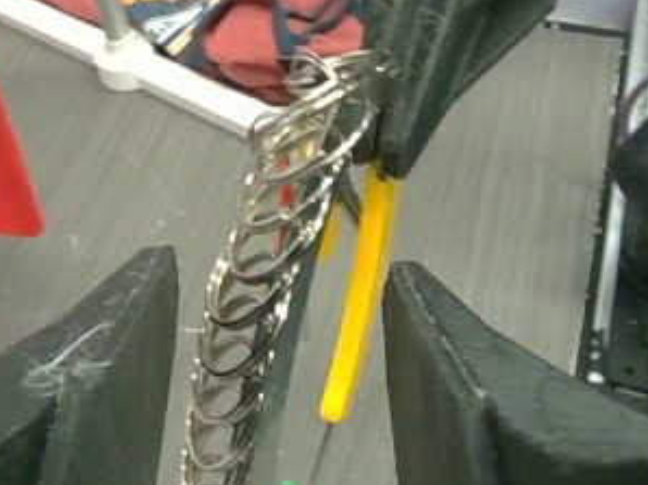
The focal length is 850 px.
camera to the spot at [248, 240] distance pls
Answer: 137 mm
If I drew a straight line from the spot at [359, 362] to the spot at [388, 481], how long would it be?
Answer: 361 mm
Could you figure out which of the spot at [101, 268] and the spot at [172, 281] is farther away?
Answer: the spot at [101, 268]
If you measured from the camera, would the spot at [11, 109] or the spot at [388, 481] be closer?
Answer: the spot at [388, 481]
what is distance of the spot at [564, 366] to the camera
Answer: 594 mm
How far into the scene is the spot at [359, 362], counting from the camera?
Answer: 220 mm
